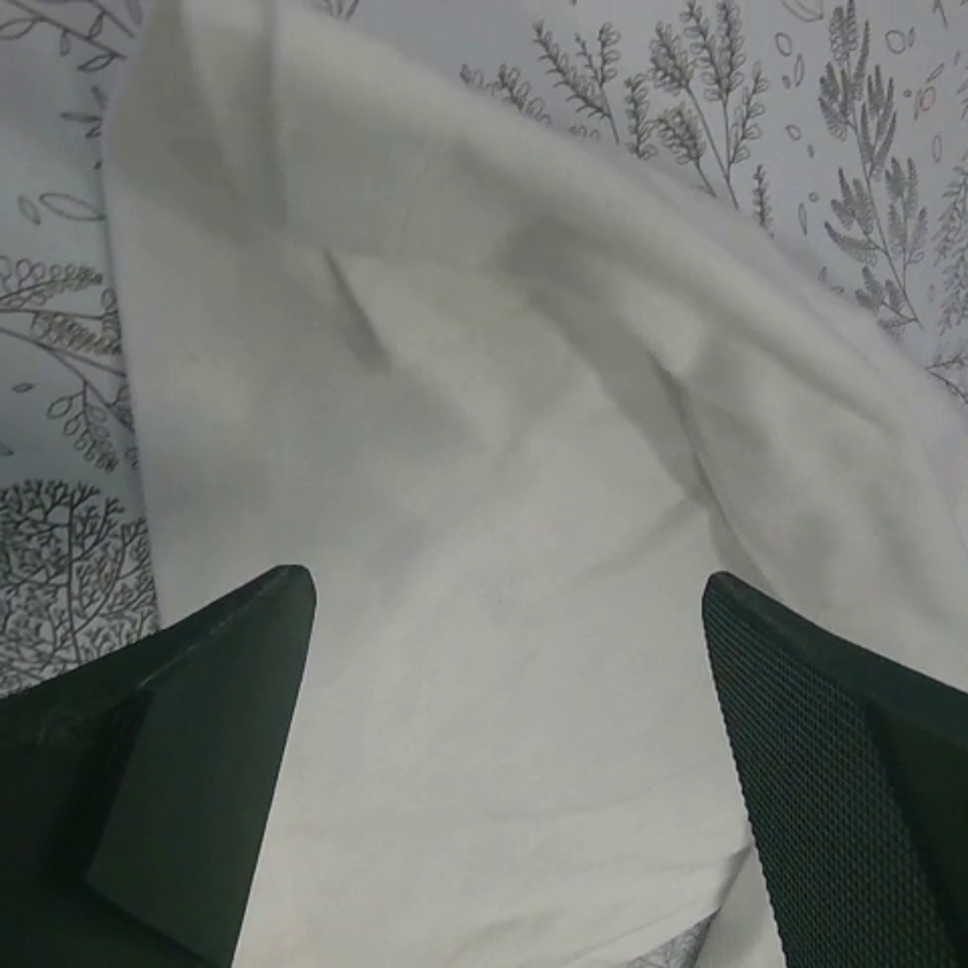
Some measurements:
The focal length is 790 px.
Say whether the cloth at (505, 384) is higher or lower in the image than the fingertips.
higher
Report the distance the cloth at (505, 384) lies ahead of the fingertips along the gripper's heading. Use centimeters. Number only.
6.0
